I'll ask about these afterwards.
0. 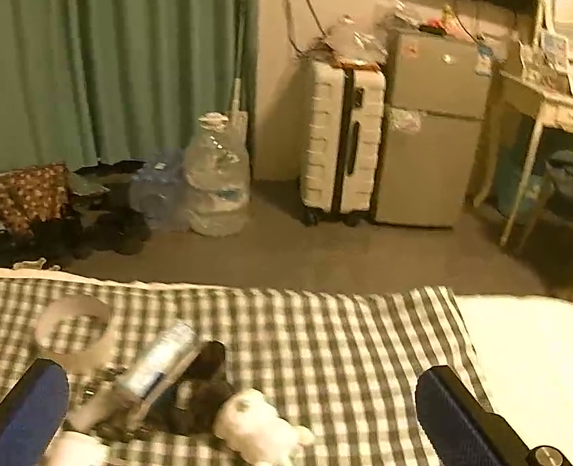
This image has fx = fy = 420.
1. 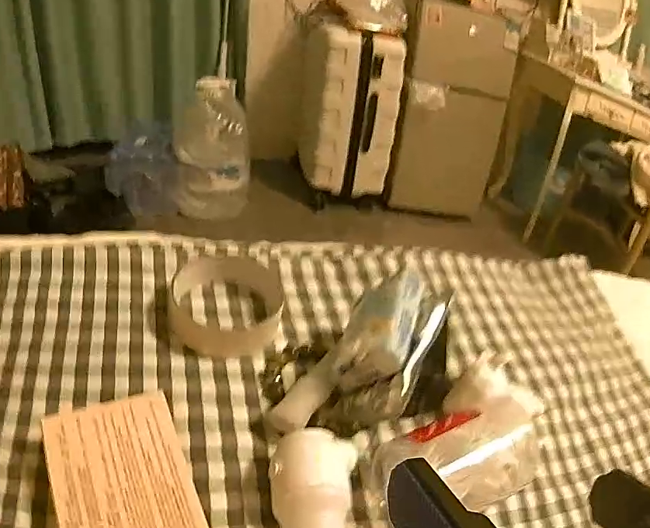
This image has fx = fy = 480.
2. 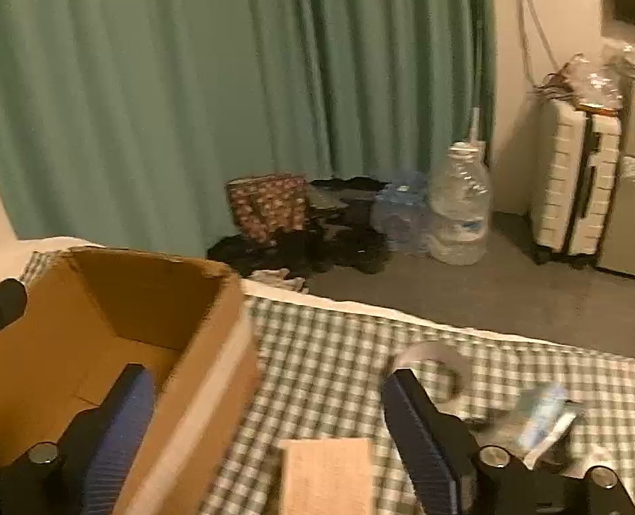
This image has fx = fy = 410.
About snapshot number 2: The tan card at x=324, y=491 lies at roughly 28 centimetres from the camera.
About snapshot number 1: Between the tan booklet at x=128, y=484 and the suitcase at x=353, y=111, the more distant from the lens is the suitcase.
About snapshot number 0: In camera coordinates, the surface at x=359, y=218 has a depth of 168 centimetres.
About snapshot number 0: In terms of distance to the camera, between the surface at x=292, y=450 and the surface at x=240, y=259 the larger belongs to the surface at x=240, y=259.
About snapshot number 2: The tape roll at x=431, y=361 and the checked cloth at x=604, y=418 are 20 centimetres apart.
